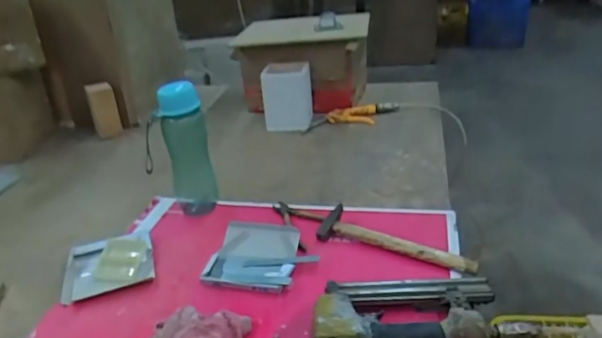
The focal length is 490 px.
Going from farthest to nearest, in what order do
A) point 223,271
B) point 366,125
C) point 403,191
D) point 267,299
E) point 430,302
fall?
point 366,125
point 403,191
point 223,271
point 267,299
point 430,302

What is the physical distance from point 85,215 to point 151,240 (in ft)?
0.62

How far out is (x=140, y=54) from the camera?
1.33 meters

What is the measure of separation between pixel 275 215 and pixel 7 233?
48.5cm

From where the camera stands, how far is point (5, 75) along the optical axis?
1132 mm

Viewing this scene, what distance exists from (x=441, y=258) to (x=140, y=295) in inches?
17.37

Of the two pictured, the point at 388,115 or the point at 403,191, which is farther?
the point at 388,115

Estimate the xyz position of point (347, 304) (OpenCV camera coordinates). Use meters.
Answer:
(0.056, 0.163, 0.594)

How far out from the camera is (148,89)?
4.456 ft

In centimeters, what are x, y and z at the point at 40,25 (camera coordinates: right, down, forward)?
(-64.9, -35.8, 121.6)

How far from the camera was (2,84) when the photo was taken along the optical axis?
113.9cm

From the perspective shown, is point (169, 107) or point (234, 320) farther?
point (169, 107)

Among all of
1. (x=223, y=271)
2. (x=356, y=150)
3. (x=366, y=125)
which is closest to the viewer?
(x=223, y=271)

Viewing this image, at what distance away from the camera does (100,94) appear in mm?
1249

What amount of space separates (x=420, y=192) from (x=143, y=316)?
52.8 cm

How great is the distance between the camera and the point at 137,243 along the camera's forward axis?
2.644ft

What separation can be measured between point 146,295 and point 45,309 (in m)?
0.14

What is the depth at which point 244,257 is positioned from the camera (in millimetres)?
772

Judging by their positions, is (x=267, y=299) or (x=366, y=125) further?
(x=366, y=125)

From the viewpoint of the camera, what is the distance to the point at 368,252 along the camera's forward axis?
77.2 cm

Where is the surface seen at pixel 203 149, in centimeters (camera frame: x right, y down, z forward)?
(-18.0, -3.6, 90.2)

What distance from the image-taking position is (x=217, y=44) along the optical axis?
236.3cm

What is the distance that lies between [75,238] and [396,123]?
77.1 centimetres
